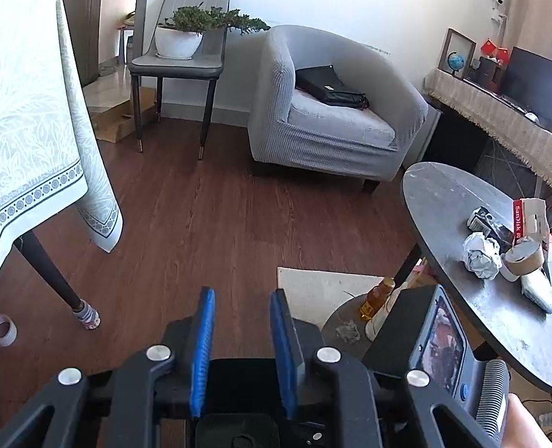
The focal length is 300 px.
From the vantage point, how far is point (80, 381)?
0.06m

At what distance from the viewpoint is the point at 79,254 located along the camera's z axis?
30.79 inches

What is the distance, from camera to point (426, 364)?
0.430 feet

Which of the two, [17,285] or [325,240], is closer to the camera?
[17,285]

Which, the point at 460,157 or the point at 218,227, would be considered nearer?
the point at 218,227

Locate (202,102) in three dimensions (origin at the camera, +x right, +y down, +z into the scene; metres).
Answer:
(-0.424, -0.724, 1.632)

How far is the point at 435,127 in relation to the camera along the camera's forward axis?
4.980 ft

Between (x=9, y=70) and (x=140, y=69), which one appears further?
(x=140, y=69)

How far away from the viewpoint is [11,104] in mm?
200

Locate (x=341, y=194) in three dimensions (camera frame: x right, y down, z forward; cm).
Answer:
(30.8, -13.9, 138.8)

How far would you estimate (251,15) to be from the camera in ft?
4.36

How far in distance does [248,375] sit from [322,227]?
785 mm

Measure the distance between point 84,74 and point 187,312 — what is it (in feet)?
7.73

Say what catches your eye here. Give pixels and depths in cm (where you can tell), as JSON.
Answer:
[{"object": "round dark table", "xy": [464, 190], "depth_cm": 45.8}, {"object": "brown tape roll", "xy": [525, 258]}, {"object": "grey armchair", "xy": [332, 117], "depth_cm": 112.3}, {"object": "torn package", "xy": [530, 215]}]

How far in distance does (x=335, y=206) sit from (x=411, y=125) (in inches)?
19.63

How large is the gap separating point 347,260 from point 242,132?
1.02 meters

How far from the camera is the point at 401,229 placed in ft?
4.22

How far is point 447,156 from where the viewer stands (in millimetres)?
1625
